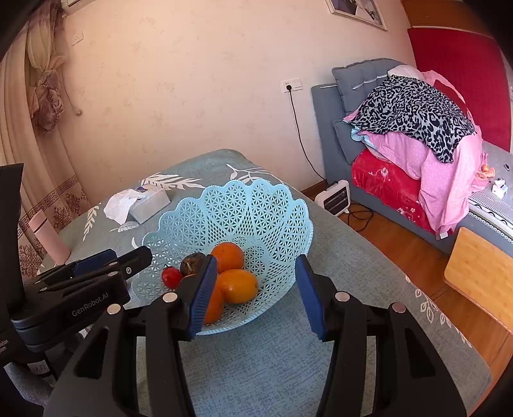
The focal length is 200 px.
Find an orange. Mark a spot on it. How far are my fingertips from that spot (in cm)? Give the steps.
Where the fingertips would meet: pixel (255, 265), depth ≈ 12.9 cm
Orange: pixel (237, 284), depth ≈ 17.9 cm
Ahead = object depth - fingertip depth = 17.9 - 12.9 = 5.0 cm
Right of the fingertips ≈ -1.7 cm
Down from the fingertips ≈ 3.4 cm
Distance = √(ahead² + right² + down²) = √(5.0² + (-1.7)² + 3.4²) = 6.3 cm
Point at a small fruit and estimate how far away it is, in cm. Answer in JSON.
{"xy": [172, 277], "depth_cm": 20.4}
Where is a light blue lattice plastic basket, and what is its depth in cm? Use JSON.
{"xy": [259, 216], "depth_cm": 27.4}
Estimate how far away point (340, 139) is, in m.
1.254
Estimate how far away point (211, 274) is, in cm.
10.6
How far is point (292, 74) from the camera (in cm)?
115.5
